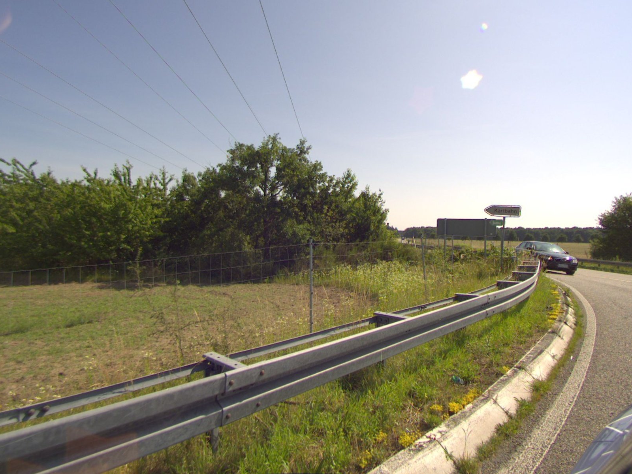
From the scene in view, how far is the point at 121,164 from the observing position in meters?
20.2

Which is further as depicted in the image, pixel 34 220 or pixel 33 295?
pixel 34 220

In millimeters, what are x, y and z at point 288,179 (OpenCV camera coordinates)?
(-1448, -2946, 20775)

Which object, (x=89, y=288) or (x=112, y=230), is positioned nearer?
(x=89, y=288)

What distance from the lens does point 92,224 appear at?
20.9 metres

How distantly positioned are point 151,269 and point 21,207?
9263 millimetres

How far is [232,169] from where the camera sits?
1922cm

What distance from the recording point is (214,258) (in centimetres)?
2088

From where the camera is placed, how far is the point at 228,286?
16.9 m

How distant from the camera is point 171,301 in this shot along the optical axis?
1327 centimetres

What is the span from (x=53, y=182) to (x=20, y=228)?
110 inches

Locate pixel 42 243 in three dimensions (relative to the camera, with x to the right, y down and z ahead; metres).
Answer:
(-13.89, 0.34, 19.50)

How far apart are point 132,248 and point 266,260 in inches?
271

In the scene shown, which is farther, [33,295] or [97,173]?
[97,173]

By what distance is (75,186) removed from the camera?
69.9 ft

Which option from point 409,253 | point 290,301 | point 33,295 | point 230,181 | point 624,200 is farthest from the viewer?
point 624,200

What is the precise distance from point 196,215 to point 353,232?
9.88m

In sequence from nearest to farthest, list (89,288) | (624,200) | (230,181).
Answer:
(89,288)
(230,181)
(624,200)

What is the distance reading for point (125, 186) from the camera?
19537 mm

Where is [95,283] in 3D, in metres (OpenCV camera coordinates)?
(-10.13, 2.06, 17.72)

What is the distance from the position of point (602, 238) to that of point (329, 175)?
122ft

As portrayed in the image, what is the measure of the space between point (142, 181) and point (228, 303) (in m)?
10.1

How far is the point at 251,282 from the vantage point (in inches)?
729
